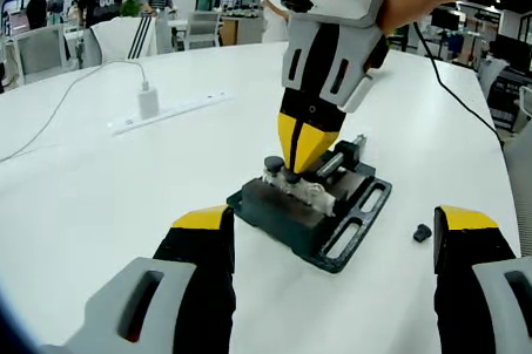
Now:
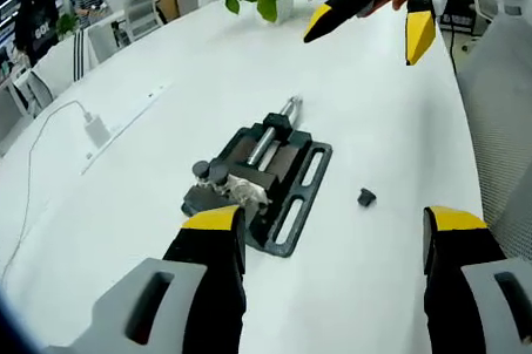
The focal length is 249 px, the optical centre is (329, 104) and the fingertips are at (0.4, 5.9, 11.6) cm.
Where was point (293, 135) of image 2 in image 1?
[359, 166]
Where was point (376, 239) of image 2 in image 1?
[425, 272]
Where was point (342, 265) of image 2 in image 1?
[390, 289]
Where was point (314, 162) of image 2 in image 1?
[373, 195]
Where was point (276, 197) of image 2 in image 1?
[338, 213]
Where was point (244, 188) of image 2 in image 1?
[316, 192]
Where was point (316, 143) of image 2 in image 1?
[378, 179]
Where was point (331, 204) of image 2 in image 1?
[385, 234]
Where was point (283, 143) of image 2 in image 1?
[350, 170]
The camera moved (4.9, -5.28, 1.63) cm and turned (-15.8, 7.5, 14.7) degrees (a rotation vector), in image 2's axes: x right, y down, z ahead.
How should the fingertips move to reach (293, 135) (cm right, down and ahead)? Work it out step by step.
Match in image 1: (359, 166)
Lens distortion: small
Corrected for the turn = (359, 166) rotated by (15.8, -7.5, -14.7) degrees = (332, 91)
Parallax in y = 91 - 135 = -44 px
Pixels from centre = 91 - 104 = -13 px
Depth = (focal length × move down - pixels from centre × move ahead) / parallax = (249 × (-5.28) - (-13) × 1.63) / (-44) = (-1314.72 - (-21.19)) / (-44) = -1293.53 / (-44) = 29.4 cm
Right of the camera = (x - centre x) × depth / focal length = (293 - 329) × 29.4 / 249 = -4.3 cm
Down from the camera = (y - centre y) × depth / focal length = (135 - 104) × 29.4 / 249 = 3.7 cm
Offset = (right, down, depth) - fingertips = (-4.3, 3.7, 29.4) - (0.4, 5.9, 11.6) = (-4.7, -2.2, 17.8) cm
Would the fingertips close on that exact spot? no
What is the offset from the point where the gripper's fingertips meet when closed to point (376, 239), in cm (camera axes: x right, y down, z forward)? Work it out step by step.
Match in image 1: (425, 272)
Lens distortion: too large to triangulate
Depth ≈ 20.9 cm
Right of the camera ≈ 4.5 cm
Down from the camera ≈ 12.9 cm
Offset = (right, down, depth) - fingertips = (4.5, 12.9, 20.9) - (0.4, 5.9, 11.6) = (4.1, 7.0, 9.3) cm
Would the fingertips close on that exact spot? no
